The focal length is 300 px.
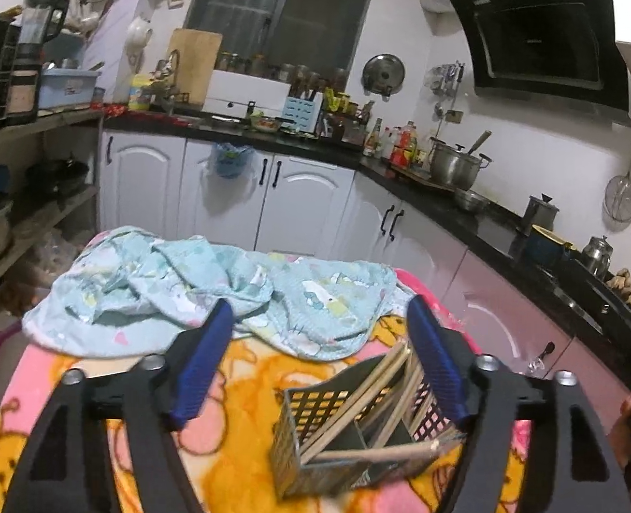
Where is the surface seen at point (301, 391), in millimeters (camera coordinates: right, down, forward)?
(-12, 119, 242)

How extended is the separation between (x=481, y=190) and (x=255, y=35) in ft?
5.504

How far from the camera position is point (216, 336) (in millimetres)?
97

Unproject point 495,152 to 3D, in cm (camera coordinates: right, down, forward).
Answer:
(89.8, -49.6, 121.9)

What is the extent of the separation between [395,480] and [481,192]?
4.583 feet

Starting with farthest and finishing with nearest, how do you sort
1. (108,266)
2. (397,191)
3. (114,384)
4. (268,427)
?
1. (397,191)
2. (108,266)
3. (268,427)
4. (114,384)

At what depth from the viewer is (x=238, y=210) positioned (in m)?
1.388

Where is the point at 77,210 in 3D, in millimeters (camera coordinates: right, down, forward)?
(-1141, -192, 1078)

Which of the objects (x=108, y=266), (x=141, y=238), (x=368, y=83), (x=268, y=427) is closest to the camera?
(x=268, y=427)

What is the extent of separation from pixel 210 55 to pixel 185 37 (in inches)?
8.29

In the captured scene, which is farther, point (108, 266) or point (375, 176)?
point (375, 176)

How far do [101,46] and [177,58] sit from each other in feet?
1.537

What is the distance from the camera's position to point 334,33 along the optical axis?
158.5 centimetres

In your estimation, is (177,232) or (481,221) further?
(177,232)

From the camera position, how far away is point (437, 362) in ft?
0.283

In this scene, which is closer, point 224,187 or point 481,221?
point 481,221

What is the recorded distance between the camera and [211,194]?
131.1 cm

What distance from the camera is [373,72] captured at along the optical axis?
1.651 metres

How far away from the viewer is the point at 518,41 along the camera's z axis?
0.795 metres

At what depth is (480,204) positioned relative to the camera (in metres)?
0.893

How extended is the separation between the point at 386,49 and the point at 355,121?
0.598m

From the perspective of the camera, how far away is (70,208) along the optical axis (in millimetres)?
861

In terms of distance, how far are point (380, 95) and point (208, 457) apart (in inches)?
81.34
